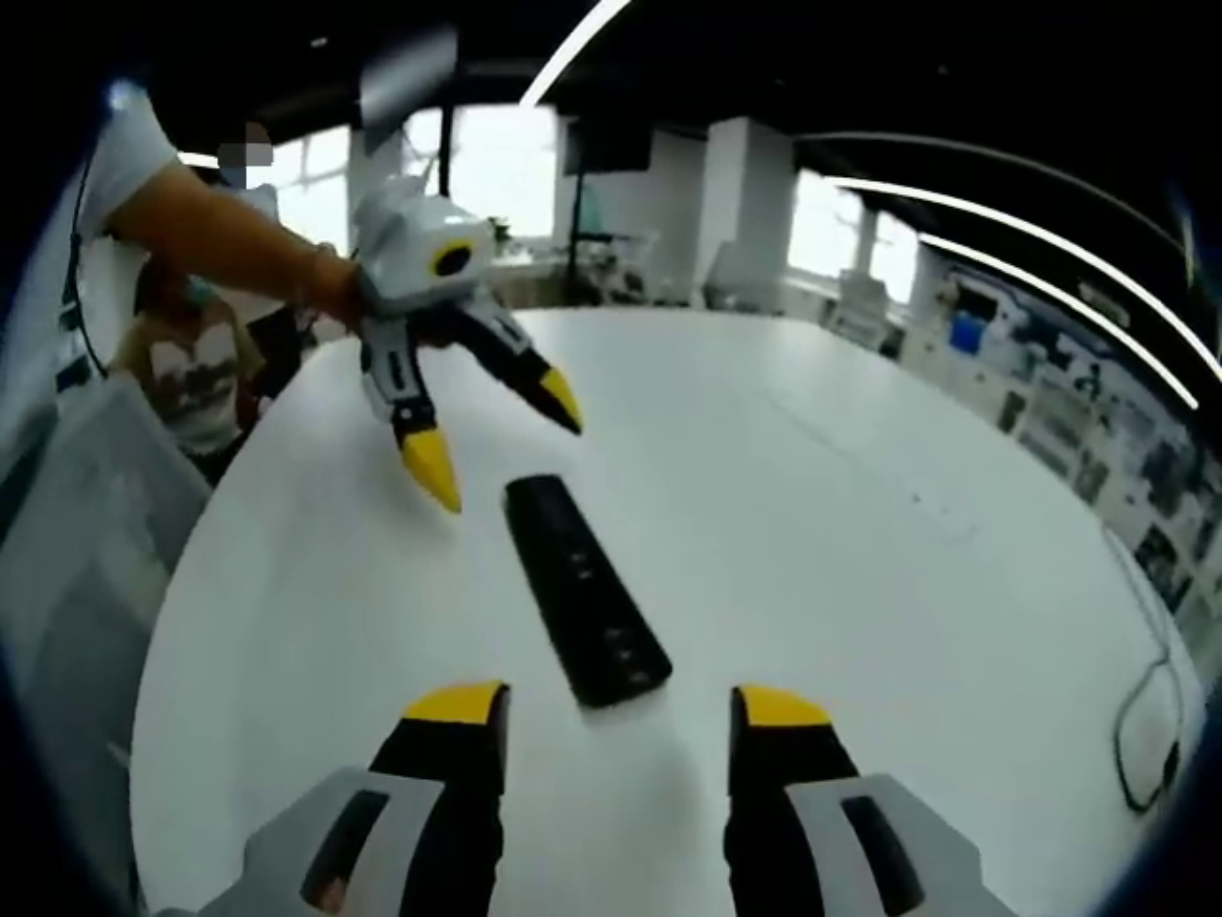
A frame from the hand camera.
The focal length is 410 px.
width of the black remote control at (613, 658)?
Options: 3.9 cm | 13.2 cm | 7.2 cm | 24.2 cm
3.9 cm
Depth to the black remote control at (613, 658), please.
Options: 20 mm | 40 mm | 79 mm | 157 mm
157 mm
